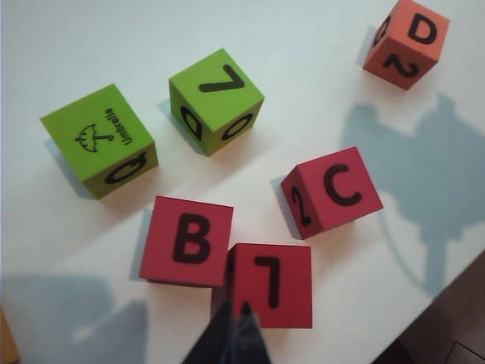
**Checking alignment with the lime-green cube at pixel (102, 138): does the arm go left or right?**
left

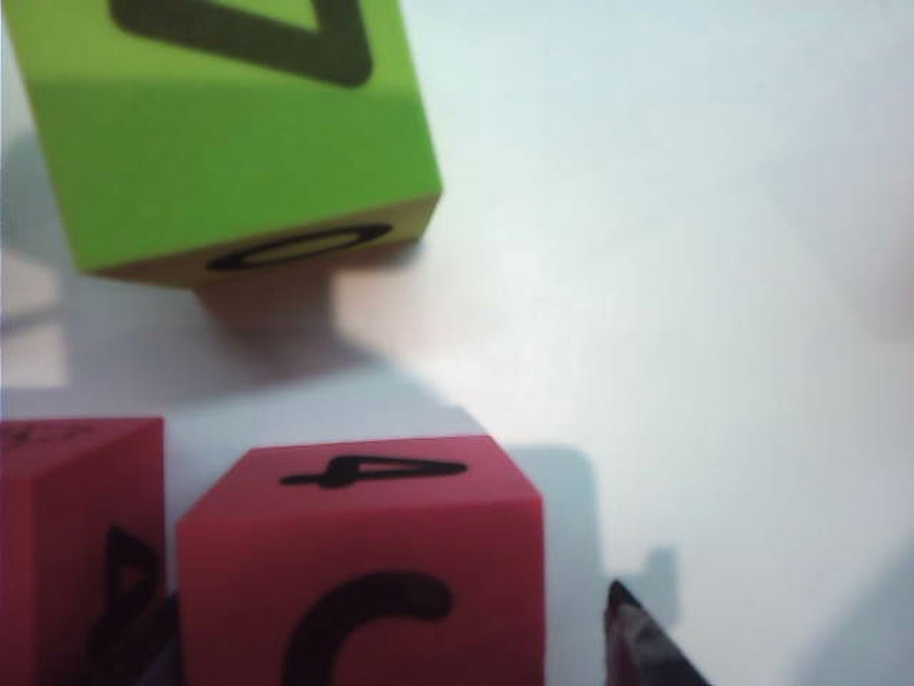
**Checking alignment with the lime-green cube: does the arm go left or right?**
left

